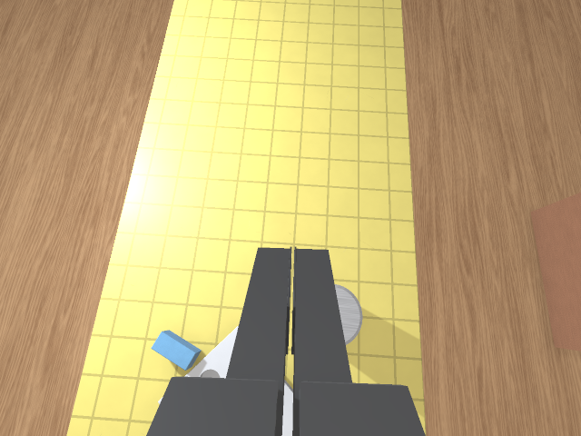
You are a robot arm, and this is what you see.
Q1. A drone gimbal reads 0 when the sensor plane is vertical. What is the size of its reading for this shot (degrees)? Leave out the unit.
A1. 73

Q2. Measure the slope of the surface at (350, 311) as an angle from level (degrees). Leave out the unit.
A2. 0

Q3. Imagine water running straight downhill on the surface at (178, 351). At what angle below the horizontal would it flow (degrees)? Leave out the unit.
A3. 0

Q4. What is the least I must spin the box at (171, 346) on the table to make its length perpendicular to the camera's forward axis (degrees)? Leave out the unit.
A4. 29

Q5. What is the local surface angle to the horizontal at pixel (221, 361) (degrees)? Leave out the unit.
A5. 0

